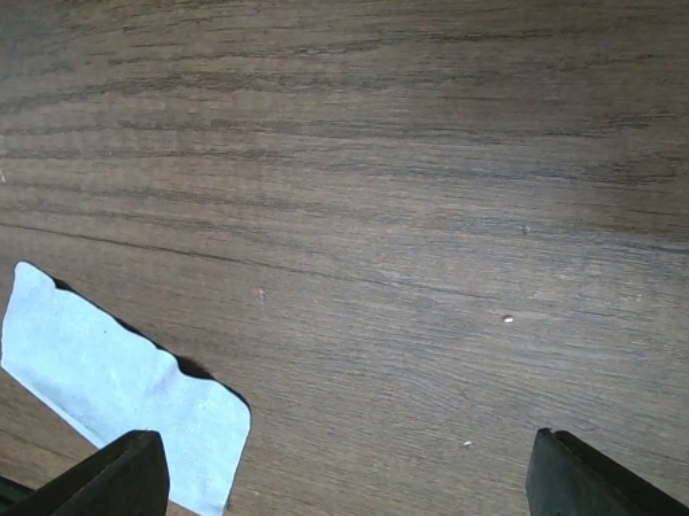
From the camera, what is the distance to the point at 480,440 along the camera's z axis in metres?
0.171

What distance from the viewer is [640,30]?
11.6 cm

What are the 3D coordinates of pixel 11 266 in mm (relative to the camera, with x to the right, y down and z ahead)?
(-157, 4, 243)

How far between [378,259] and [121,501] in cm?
10.1

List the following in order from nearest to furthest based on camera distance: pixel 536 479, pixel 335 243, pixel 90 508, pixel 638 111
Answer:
pixel 90 508, pixel 536 479, pixel 638 111, pixel 335 243

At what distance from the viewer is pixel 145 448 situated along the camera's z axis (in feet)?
0.293

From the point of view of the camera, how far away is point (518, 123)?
13.3 cm

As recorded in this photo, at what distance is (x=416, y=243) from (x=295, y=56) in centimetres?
6.4

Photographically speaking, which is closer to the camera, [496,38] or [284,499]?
[496,38]

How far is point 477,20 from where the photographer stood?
129 mm

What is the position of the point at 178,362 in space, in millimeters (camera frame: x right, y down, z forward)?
(-70, 44, 219)

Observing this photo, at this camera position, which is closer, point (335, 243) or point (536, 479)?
point (536, 479)

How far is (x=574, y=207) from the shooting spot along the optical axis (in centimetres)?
13.5

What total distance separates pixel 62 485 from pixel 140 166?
0.139 metres

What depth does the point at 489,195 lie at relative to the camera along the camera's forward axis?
0.467 feet

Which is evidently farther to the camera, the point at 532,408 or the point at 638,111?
the point at 532,408

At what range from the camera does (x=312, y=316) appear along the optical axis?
181mm

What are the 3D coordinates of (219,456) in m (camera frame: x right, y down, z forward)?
(-0.055, 0.088, 0.227)

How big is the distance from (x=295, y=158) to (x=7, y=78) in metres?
0.127

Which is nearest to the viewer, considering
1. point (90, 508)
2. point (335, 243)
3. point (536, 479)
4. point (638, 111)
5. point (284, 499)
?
point (90, 508)

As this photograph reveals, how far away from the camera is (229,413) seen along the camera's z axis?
0.216 m

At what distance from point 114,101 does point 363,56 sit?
0.095 m

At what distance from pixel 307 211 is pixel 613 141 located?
0.287ft
